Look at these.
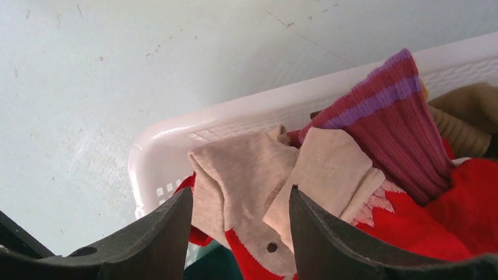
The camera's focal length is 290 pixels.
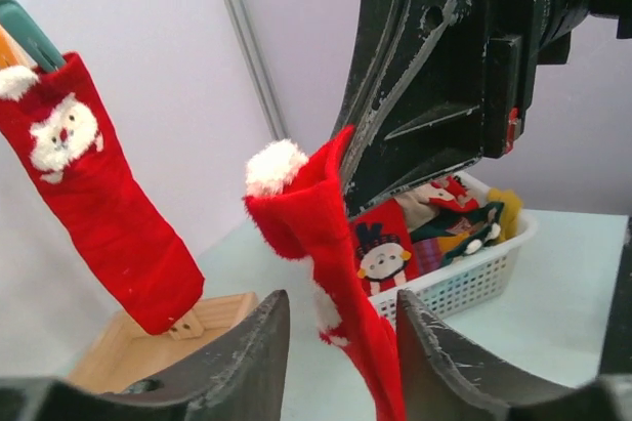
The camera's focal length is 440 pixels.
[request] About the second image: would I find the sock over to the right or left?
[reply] left
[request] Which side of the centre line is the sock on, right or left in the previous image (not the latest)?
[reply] right
